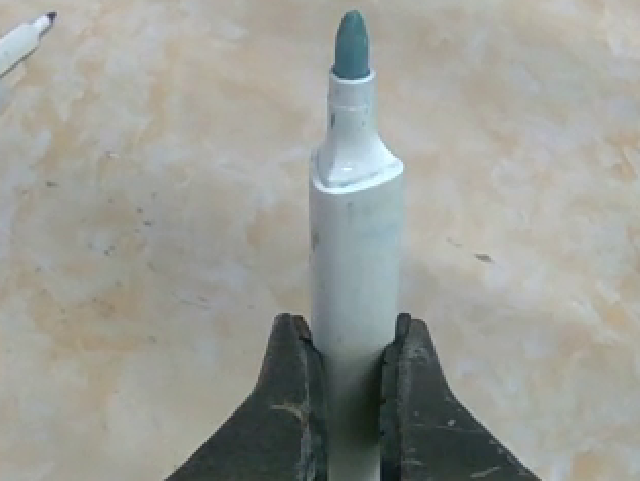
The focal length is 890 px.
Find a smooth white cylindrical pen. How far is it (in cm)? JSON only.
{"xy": [354, 166], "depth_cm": 10.8}
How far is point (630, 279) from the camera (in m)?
0.393
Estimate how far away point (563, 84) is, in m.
0.474
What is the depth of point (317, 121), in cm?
41.5
